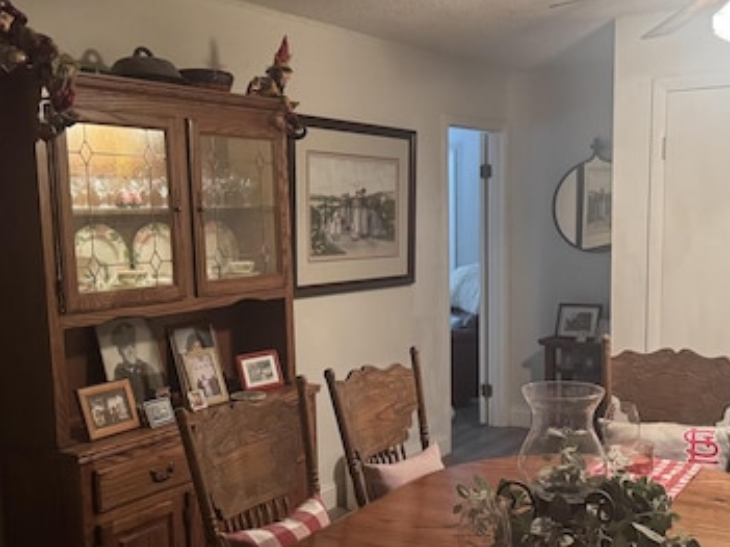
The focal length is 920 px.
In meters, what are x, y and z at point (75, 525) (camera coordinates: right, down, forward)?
(-0.85, 0.74, 2.71)

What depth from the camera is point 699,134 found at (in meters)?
3.94

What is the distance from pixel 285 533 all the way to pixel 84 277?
1.19m

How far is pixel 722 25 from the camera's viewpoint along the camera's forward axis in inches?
112

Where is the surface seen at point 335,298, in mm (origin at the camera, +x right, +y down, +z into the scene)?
(-135, 122, 4382)

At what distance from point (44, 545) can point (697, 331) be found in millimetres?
2771

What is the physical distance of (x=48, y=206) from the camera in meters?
2.71

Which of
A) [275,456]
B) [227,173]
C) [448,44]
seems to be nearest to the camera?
[275,456]

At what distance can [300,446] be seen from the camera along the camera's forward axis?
237cm

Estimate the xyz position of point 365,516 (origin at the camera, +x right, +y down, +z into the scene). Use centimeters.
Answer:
(0, 58, 217)

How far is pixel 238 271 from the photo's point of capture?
339cm

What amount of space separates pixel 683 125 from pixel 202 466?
9.15ft

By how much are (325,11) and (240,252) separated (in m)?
1.21

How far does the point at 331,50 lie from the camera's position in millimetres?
4295

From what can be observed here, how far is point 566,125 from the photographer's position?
5.72m

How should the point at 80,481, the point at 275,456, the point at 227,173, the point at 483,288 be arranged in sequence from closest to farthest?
1. the point at 275,456
2. the point at 80,481
3. the point at 227,173
4. the point at 483,288

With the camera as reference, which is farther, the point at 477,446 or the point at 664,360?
the point at 477,446

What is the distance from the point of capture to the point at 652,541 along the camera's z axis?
1735 millimetres

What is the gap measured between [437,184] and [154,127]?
239 cm

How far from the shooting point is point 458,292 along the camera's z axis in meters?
6.87

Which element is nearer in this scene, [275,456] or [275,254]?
[275,456]

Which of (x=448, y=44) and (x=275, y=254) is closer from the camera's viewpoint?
(x=275, y=254)

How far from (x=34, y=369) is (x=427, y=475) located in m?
1.22
